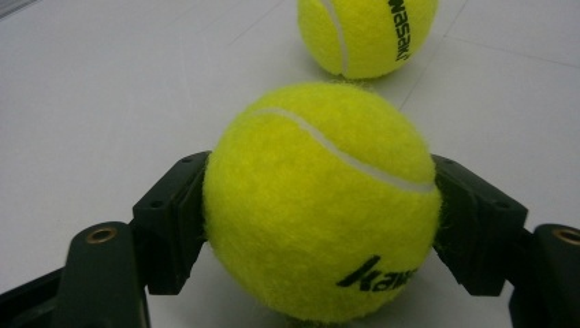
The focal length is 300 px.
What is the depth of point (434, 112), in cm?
15.1
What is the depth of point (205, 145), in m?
0.150
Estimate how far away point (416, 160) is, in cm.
5.9
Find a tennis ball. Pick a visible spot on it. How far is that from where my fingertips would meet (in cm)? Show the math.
Where the fingertips would meet: pixel (312, 181), depth ≈ 11.2 cm
Tennis ball: pixel (323, 200), depth ≈ 5.2 cm
Ahead = object depth − fingertip depth = 5.2 − 11.2 = -6.0 cm
Right of the fingertips ≈ -0.3 cm
Down from the fingertips ≈ 0.0 cm
Total distance = √(ahead² + right² + down²) = √((-6.0)² + (-0.3)² + 0.0²) = 6.0 cm
